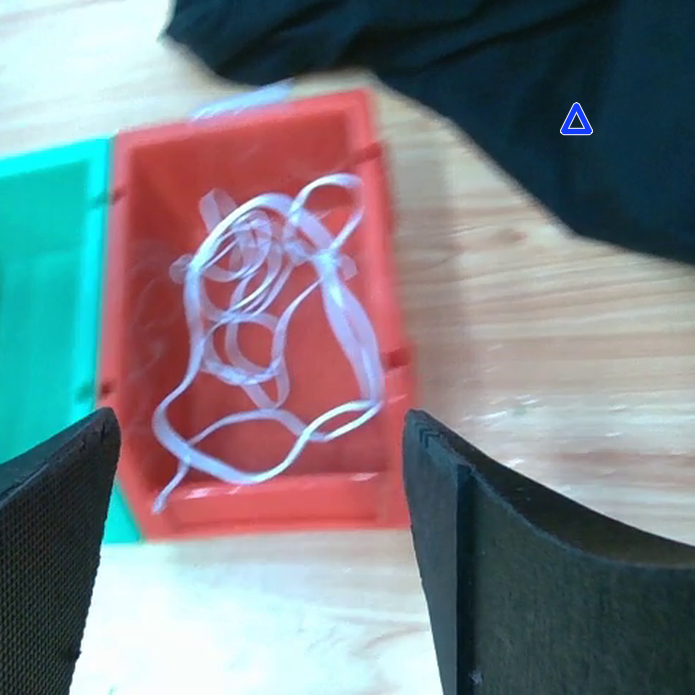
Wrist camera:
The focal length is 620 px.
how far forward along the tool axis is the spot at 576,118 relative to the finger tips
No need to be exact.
The axial distance from the jaws to the spot at 576,118 is 178 mm.
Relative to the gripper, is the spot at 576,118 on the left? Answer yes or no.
no
